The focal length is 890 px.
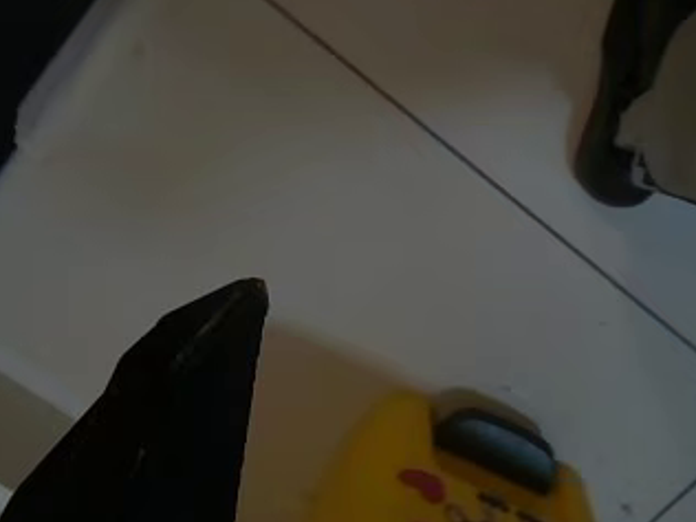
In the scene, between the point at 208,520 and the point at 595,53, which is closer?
the point at 208,520

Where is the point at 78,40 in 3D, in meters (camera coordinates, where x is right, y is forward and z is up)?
(-0.176, 0.601, 0.146)

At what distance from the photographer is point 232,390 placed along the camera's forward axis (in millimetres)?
102

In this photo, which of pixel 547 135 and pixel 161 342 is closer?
pixel 161 342

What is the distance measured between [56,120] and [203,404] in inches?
22.52

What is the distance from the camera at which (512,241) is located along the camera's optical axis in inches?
24.49

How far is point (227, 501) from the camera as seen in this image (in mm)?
99

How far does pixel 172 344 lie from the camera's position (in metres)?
0.092

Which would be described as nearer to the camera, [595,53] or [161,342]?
[161,342]

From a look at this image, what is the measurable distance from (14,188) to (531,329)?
383 mm

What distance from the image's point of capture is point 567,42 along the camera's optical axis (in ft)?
1.870

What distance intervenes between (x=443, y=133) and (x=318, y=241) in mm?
119

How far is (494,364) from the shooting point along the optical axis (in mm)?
658

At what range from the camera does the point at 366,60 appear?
1.937ft

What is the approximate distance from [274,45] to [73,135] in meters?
0.153

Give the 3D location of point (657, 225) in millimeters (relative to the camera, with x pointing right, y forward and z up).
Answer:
(224, 608, 25)

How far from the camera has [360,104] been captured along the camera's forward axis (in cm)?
59.9

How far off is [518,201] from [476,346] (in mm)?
117

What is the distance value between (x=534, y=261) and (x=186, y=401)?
559 mm

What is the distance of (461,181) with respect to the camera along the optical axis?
61.1 centimetres

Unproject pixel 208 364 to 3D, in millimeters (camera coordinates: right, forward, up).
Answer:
(-14, 94, -11)
